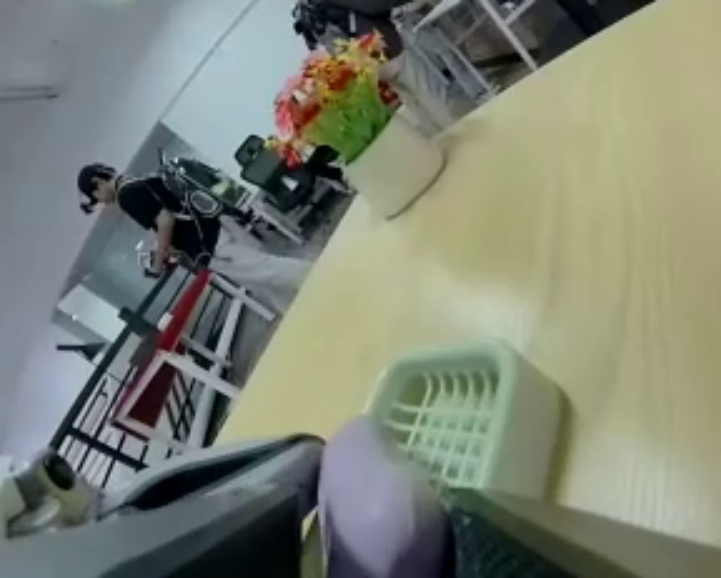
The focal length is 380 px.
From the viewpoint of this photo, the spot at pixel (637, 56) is 23 cm away.
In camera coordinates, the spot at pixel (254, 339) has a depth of 335 cm.
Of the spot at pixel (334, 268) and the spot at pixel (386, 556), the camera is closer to the spot at pixel (386, 556).
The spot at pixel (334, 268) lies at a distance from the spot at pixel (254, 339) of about 305 cm.
